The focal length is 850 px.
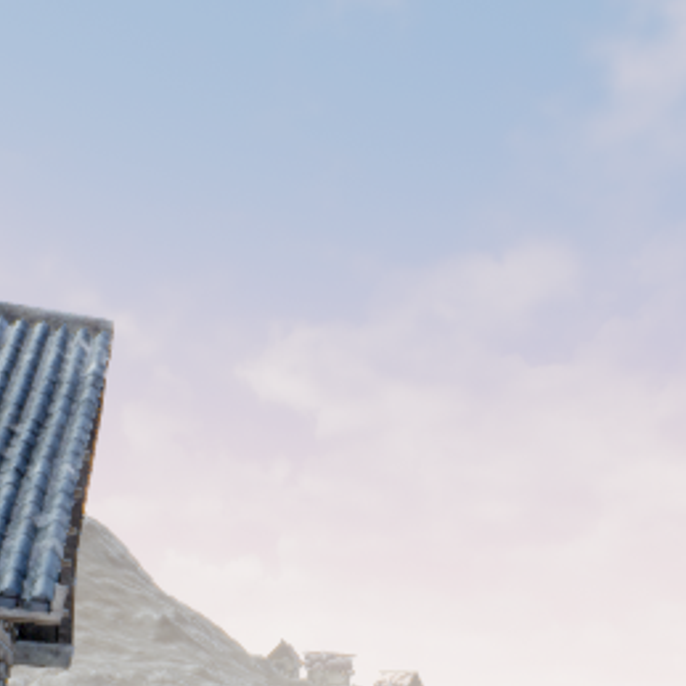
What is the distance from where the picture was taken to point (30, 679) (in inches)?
2863

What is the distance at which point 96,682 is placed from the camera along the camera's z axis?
238 ft

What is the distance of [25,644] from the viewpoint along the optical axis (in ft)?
28.6

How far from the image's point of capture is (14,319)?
7.89m

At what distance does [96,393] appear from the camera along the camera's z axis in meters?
7.16

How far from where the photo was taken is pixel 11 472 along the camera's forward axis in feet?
19.2

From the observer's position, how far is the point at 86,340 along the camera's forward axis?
7.88 metres

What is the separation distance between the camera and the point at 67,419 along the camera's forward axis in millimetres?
6753

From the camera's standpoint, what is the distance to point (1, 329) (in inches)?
301
